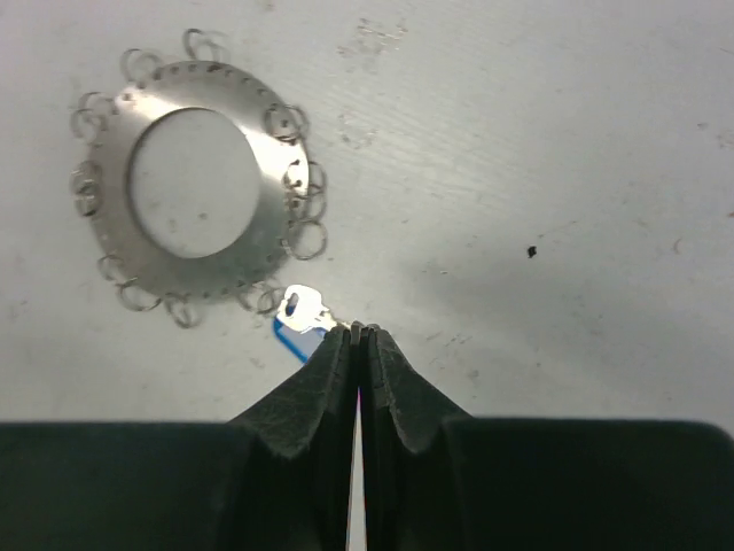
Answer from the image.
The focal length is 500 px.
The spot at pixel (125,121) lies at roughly 29.7 cm from the camera.
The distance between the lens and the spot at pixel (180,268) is 29.7 cm.
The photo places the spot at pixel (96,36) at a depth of 29.7 cm.
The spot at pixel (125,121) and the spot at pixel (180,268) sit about 9.4 cm from each other.
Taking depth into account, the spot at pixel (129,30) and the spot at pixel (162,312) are 16.9 cm apart.
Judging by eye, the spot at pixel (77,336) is 31.9 cm from the camera.
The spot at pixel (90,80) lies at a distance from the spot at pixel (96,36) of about 2.7 cm.
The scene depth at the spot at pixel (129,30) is 29.2 cm.
